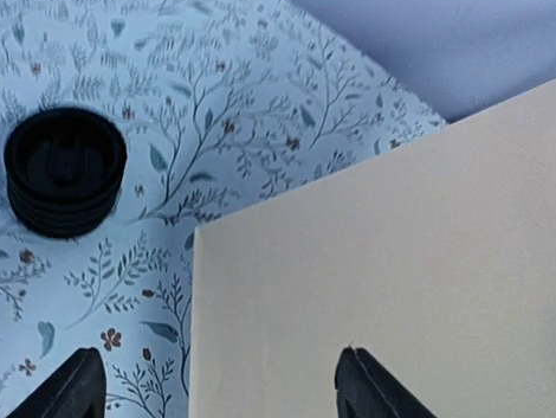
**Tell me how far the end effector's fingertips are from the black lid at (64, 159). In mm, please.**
Roughly 232 millimeters.

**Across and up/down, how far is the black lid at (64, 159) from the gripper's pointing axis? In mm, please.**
117 millimeters left, 31 millimeters down.

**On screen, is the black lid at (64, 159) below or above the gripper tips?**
Above.

